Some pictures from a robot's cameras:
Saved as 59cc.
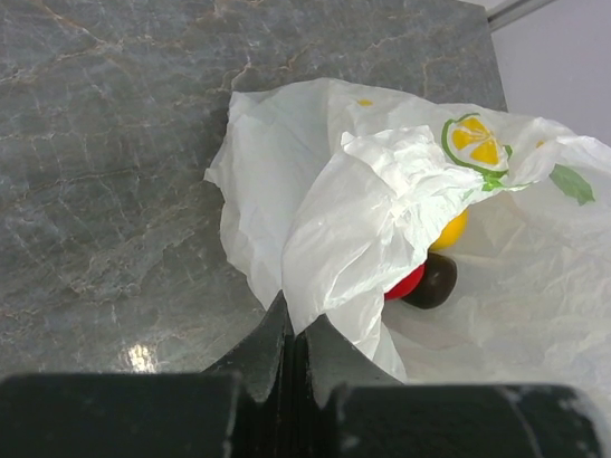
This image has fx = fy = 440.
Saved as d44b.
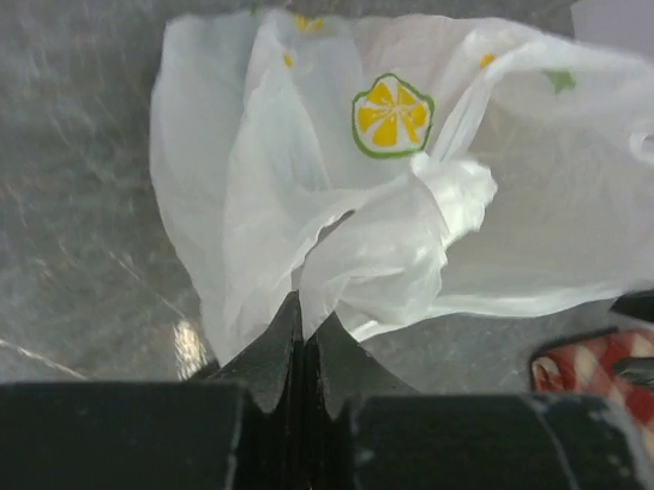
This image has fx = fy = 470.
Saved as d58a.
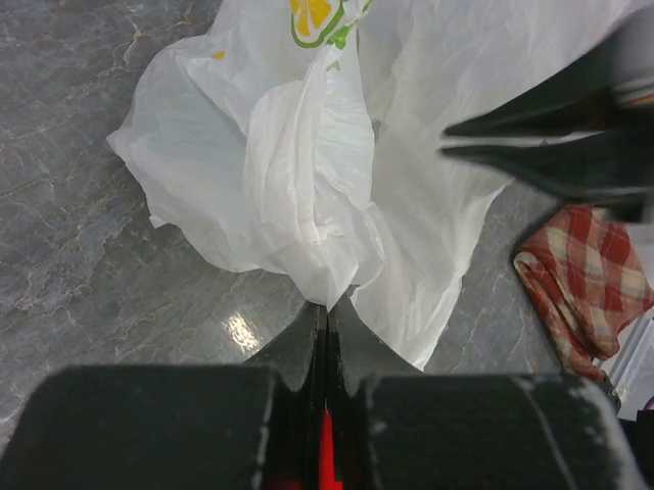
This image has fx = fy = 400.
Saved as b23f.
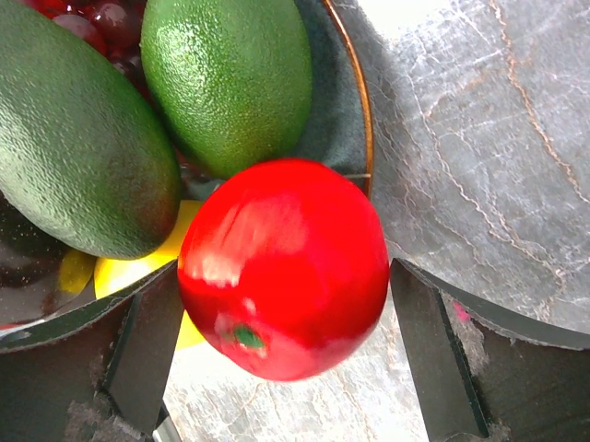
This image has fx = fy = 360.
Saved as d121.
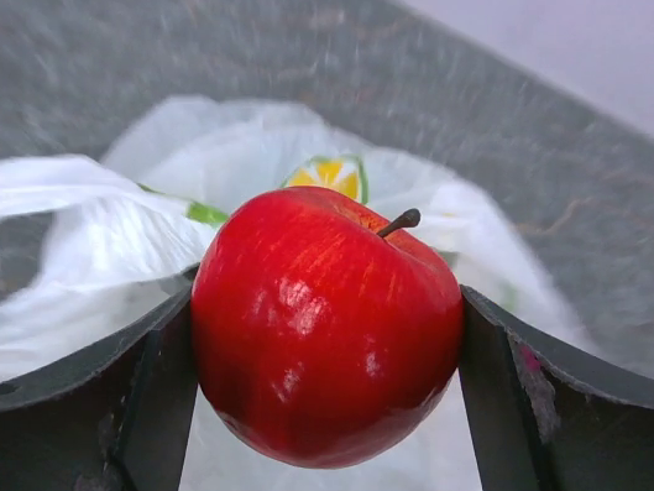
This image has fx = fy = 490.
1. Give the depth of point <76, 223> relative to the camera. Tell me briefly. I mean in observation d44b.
Roughly 33.0 centimeters.
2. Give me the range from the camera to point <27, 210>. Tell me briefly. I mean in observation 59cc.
28.0 centimeters from the camera.
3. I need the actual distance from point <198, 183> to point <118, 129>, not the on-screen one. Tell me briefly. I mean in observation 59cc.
Around 7.1 centimeters, point to point.
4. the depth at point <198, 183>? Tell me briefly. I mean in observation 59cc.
It's 35.7 centimeters away.
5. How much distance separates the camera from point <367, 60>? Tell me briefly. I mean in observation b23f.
Its depth is about 16.1 centimeters.
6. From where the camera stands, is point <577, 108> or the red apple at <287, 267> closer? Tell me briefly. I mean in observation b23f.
That would be the red apple at <287, 267>.
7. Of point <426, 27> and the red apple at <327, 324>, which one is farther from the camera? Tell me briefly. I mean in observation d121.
I'd go with point <426, 27>.
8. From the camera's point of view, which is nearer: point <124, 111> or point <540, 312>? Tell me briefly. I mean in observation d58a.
Point <124, 111> is closest.
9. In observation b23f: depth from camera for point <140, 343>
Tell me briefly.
Approximately 10.4 centimeters.
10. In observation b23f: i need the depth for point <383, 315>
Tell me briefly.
Looks like 19.8 centimeters.
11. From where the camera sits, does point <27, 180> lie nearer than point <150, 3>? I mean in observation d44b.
yes
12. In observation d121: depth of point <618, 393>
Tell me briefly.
Its depth is about 6.8 centimeters.
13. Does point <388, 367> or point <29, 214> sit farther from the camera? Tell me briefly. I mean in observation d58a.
Point <29, 214> sits farther back.
